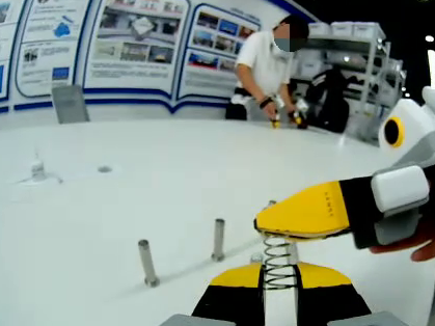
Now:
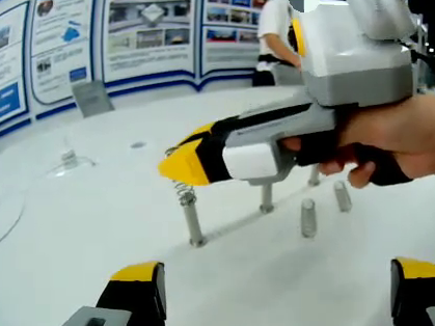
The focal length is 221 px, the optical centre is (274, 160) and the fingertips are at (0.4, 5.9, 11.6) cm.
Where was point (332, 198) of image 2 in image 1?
[281, 253]
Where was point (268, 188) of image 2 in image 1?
[220, 236]
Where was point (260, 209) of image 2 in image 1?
[211, 257]
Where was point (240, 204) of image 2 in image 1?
[192, 250]
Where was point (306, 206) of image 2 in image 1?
[255, 258]
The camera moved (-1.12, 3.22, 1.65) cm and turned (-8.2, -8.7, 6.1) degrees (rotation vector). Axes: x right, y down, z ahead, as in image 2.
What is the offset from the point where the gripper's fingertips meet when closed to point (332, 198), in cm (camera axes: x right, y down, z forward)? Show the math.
In image 1: (281, 253)
Lens distortion: too large to triangulate
Estimated depth ≈ 28.1 cm
Right of the camera ≈ 7.7 cm
Down from the camera ≈ 5.1 cm
From the fingertips = (right, down, depth) - fingertips = (7.7, 5.1, 28.1) - (0.4, 5.9, 11.6) = (7.3, -0.8, 16.5) cm
If I closed now, would that point be between the fingertips? no
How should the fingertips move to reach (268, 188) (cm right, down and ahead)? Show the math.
In image 1: (220, 236)
Lens distortion: too large to triangulate
Estimated depth ≈ 24.2 cm
Right of the camera = (x - centre x) × depth / focal length = (268 - 274) × 24.2 / 221 = -0.7 cm
Down from the camera = (y - centre y) × depth / focal length = (188 - 160) × 24.2 / 221 = 3.1 cm
From the fingertips = (right, down, depth) - fingertips = (-0.7, 3.1, 24.2) - (0.4, 5.9, 11.6) = (-1.1, -2.8, 12.6) cm
If I closed now, would that point be between the fingertips? no
